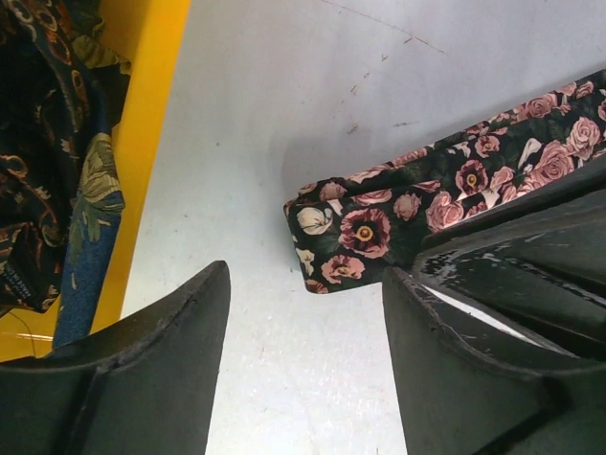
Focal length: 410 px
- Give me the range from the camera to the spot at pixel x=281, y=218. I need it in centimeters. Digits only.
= 21.1
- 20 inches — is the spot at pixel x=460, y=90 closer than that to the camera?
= yes
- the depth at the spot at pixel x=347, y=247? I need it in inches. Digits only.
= 7.2
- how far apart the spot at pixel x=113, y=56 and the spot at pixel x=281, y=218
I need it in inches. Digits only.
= 4.0
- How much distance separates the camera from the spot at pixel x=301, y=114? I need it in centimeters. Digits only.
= 21.1
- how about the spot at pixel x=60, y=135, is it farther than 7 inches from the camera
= no
